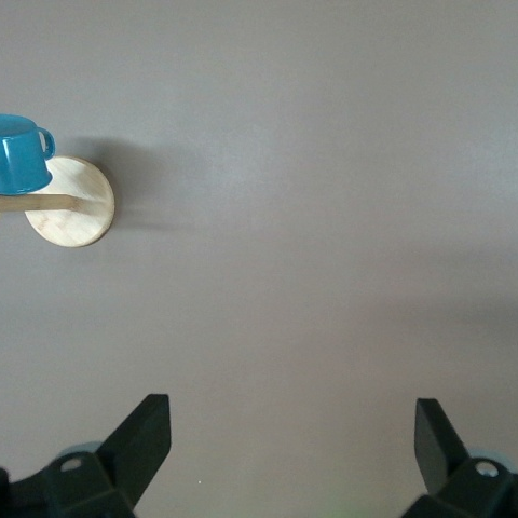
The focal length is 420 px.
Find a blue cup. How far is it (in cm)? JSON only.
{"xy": [8, 151], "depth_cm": 44.6}
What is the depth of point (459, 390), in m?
0.647
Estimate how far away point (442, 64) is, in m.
0.575
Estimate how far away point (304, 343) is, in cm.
63.8
